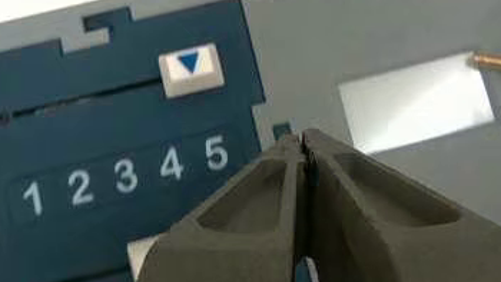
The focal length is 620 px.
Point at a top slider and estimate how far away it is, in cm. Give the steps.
Position in the image: (191, 69)
Edges: (162, 77), (219, 64)
Apparent span = √((219 - 162)² + (77 - 64)²) = 58 px
Physical span ≈ 1.8 cm
Depth = focal length × physical span / apparent span = 620 × 1.8 / 58 = 19.2 cm
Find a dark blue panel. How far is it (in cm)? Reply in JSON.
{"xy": [86, 135], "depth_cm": 20.1}
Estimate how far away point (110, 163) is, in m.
0.199
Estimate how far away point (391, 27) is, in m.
0.212
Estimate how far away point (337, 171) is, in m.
0.111
